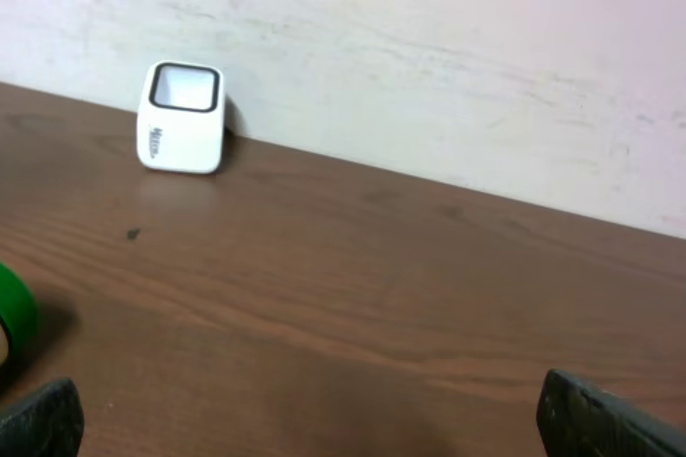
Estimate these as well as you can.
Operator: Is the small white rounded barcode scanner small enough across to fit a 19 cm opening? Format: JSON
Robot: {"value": true}
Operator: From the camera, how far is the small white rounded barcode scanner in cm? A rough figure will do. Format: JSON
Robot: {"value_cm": 49}
